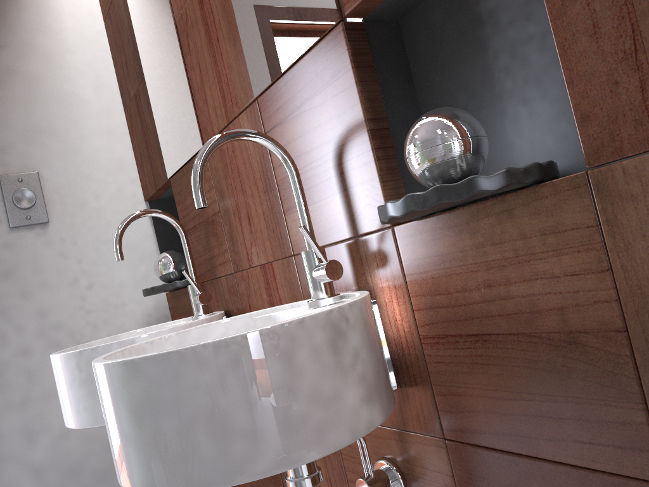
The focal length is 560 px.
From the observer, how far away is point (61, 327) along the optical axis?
5.66ft

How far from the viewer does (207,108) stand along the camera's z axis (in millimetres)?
1318

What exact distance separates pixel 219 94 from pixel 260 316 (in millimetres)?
522

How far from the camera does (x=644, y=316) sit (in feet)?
1.76

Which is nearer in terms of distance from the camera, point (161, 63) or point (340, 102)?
point (340, 102)

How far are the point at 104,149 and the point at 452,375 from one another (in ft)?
4.93

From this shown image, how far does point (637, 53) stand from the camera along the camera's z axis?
0.50 meters

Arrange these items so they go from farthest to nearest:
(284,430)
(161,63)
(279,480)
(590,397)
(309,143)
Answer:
(161,63) > (279,480) > (309,143) > (284,430) > (590,397)

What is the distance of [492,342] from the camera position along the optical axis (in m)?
0.70

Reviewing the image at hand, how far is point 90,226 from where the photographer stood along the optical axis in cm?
181

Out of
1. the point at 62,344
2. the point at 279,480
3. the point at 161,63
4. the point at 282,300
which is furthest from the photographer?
the point at 62,344

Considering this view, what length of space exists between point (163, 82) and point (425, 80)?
2.94ft

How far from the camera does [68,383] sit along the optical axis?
4.00ft

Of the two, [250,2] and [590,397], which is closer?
[590,397]

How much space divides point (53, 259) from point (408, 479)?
1.32m

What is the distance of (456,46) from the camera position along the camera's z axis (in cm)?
82

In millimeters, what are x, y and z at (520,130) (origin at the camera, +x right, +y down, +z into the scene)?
(262, -151, 750)

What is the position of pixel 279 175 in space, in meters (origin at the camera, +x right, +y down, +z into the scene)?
(-0.09, -0.13, 1.09)

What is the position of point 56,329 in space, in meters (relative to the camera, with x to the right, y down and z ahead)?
(-0.82, 0.26, 1.71)

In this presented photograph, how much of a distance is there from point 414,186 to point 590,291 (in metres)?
0.35

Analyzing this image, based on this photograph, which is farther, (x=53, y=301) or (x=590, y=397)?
(x=53, y=301)

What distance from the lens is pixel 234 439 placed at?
0.64m

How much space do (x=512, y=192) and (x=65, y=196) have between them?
5.08 feet
